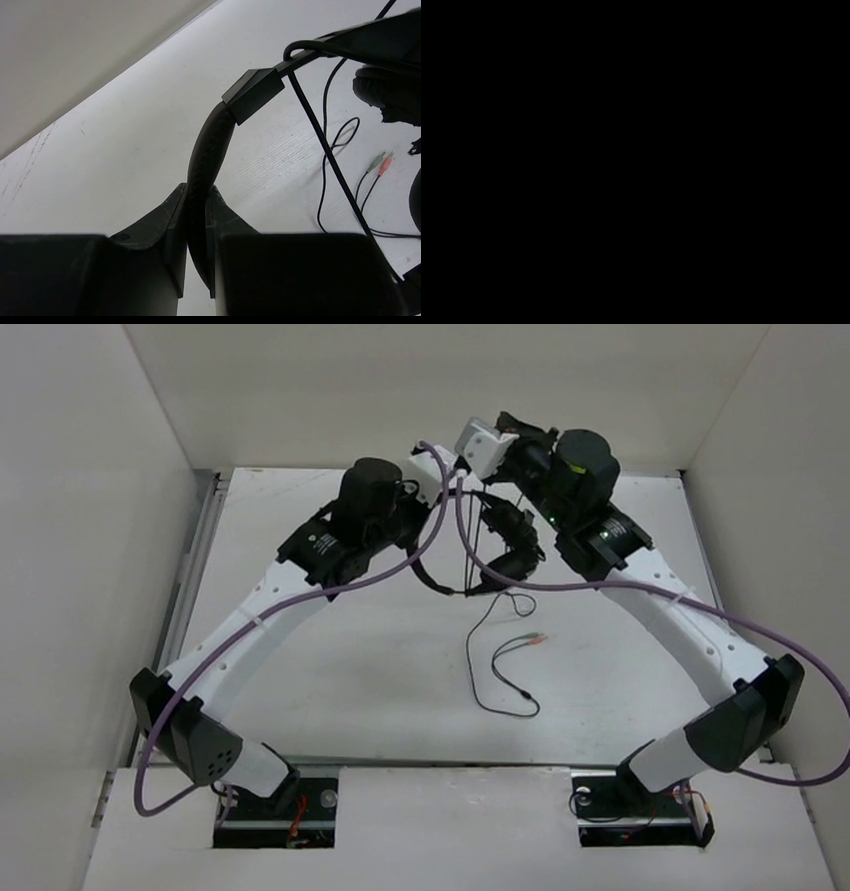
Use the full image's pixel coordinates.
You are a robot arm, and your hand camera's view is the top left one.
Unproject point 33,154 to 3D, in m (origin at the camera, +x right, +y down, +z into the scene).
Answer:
(-0.386, -0.015, 0.551)

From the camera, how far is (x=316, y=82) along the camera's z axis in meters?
0.466

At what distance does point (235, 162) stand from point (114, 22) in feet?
1.129

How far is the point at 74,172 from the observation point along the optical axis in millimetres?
523

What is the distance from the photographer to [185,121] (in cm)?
50.0

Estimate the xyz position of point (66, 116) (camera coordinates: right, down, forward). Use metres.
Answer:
(-0.318, -0.100, 0.558)

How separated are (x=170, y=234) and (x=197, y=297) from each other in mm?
399

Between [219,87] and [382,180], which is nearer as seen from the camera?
[382,180]

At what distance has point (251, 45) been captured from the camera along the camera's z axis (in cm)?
51.1

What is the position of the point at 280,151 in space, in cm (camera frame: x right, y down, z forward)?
(11.9, -1.9, 45.1)

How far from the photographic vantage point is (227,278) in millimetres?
35

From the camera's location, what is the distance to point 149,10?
50.0cm

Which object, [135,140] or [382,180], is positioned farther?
[135,140]

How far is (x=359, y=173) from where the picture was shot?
41.6cm

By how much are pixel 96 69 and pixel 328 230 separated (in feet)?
1.765

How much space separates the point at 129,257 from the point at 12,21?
0.493 m

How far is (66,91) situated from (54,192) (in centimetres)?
21.0

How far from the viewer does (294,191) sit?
1.413 ft

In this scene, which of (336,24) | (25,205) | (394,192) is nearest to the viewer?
(394,192)

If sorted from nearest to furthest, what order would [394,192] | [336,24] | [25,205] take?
[394,192], [336,24], [25,205]

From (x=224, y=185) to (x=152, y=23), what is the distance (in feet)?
1.197

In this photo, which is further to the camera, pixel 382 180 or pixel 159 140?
pixel 159 140

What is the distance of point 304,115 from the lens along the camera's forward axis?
1.499 ft
